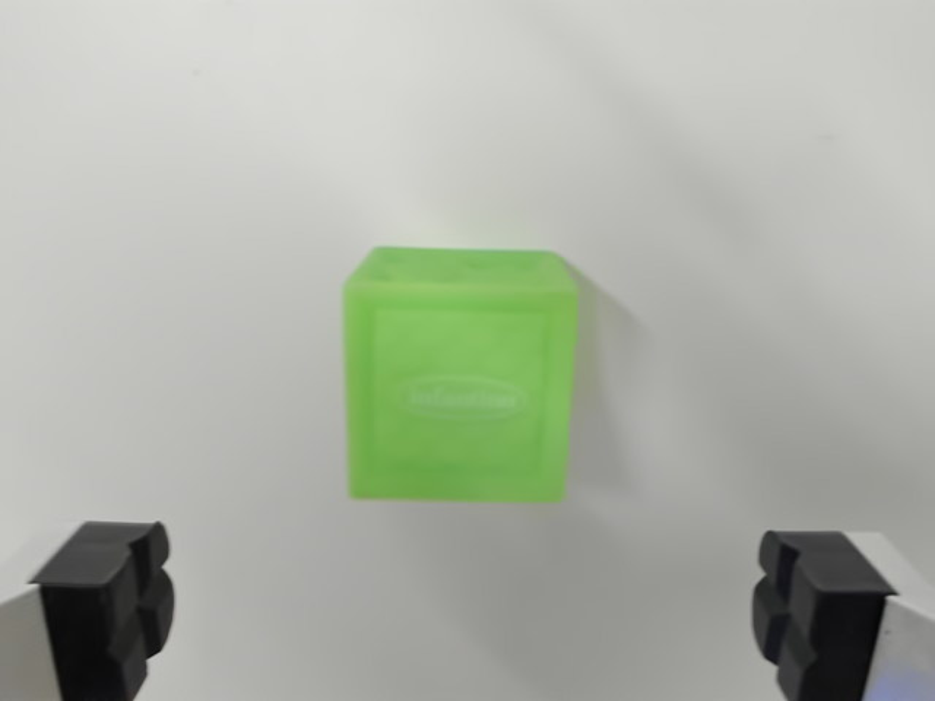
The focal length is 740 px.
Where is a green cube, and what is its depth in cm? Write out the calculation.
Position in the image: (459, 336)
Opposite edges: (346, 374), (571, 374)
Apparent size = 571 − 346 = 225 px
Real size ≈ 5.2 cm
Distance = focal length × real size / apparent size = 740 × 5.2 / 225 = 17.1 cm
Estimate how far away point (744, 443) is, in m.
0.231
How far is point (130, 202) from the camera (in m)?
0.211
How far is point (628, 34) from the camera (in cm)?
19.9
